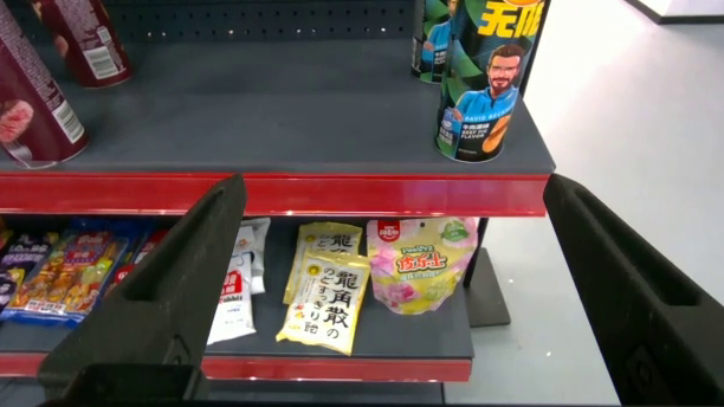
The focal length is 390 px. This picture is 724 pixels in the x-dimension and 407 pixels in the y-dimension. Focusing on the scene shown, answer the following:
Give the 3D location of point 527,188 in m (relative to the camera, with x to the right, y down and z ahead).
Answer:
(0.161, -0.014, 0.372)

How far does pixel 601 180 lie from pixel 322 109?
1801 millimetres

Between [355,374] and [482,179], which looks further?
[355,374]

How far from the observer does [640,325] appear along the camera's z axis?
0.080 meters

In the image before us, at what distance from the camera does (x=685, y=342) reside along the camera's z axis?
69 mm

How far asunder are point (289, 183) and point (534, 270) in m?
1.363

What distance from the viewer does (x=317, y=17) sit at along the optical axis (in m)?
0.538

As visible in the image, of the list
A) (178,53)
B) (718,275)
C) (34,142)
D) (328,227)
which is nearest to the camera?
(34,142)

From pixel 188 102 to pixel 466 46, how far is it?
1.053 ft

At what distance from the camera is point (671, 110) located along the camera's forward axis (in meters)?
2.117

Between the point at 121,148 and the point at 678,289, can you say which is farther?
the point at 121,148

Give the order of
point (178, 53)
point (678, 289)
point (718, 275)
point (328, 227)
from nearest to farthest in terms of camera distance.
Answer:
point (678, 289)
point (178, 53)
point (328, 227)
point (718, 275)

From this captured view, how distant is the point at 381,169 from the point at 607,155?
1968 millimetres

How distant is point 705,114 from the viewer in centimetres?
209.1

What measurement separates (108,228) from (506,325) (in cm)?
122.7

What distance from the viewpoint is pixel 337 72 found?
487mm

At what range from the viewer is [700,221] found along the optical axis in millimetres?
1628

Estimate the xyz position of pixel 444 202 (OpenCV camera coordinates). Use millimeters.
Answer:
(79, -1, 368)

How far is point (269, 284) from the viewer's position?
2.545ft

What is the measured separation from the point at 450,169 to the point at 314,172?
0.127 meters

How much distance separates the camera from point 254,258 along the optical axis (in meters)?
0.767

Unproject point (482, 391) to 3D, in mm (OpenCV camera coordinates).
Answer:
(375, 586, 1192)
